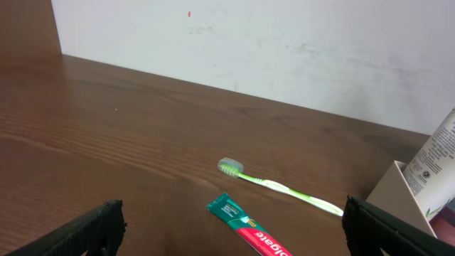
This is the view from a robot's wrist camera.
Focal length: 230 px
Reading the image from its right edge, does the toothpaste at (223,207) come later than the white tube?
Yes
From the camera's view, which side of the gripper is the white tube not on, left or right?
Left
